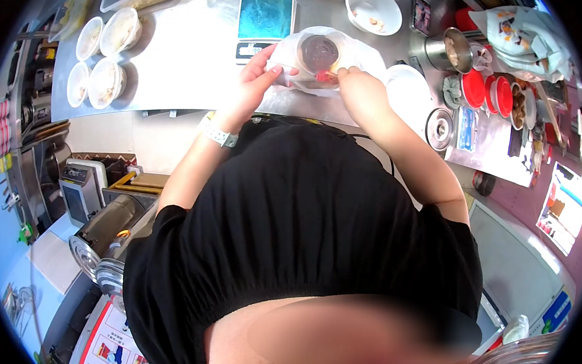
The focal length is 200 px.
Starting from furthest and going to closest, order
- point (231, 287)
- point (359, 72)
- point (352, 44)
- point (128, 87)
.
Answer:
point (128, 87), point (352, 44), point (359, 72), point (231, 287)

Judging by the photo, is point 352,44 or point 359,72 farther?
point 352,44

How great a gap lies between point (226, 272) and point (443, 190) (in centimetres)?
32.2

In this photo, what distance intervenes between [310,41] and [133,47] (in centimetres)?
56.1

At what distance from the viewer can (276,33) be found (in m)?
0.408

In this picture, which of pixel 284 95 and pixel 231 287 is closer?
pixel 231 287

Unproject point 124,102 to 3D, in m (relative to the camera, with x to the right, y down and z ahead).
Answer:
(-0.550, -0.264, 0.466)

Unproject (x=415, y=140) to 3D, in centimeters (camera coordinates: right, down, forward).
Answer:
(20.2, -6.8, 27.9)

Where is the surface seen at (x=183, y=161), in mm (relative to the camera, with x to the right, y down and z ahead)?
(-187, -36, 318)

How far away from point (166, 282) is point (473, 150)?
0.955 metres

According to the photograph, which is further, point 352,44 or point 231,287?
point 352,44

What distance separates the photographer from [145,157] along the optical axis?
48.89 inches

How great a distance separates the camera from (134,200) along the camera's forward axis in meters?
0.965

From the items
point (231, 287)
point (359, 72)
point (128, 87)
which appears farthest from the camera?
point (128, 87)

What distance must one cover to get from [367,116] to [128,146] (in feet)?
5.507

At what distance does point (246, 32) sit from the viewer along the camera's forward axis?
402 mm

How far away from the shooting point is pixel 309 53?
36.2 cm

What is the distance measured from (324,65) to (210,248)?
0.400 m

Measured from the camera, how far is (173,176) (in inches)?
12.75

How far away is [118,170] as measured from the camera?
136.1 centimetres

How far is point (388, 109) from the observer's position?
277mm

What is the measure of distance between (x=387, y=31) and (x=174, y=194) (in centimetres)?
68.6

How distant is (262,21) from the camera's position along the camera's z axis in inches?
15.32
